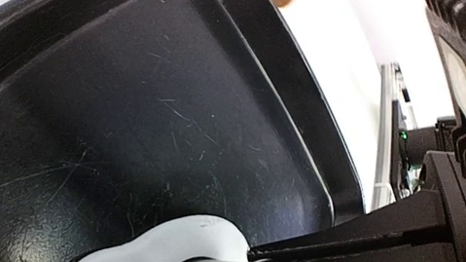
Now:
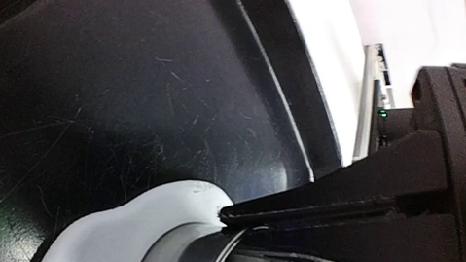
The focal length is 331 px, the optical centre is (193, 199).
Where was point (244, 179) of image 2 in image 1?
[256, 211]
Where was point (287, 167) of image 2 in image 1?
[303, 195]
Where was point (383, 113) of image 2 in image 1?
[404, 135]
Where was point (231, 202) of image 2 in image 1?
[242, 234]
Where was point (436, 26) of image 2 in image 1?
hidden
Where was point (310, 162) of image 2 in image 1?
[328, 187]
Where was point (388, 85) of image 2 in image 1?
[408, 102]
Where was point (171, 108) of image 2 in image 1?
[176, 146]
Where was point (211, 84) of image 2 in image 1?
[216, 119]
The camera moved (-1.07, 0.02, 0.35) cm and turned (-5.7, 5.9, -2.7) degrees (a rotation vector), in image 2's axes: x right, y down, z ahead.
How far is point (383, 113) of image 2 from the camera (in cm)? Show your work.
Match in image 1: (404, 135)
Lens distortion: too large to triangulate
Depth ≈ 44.0 cm
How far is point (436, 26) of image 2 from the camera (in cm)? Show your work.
Match in image 1: hidden, so can't triangulate
Depth ≈ 42.0 cm
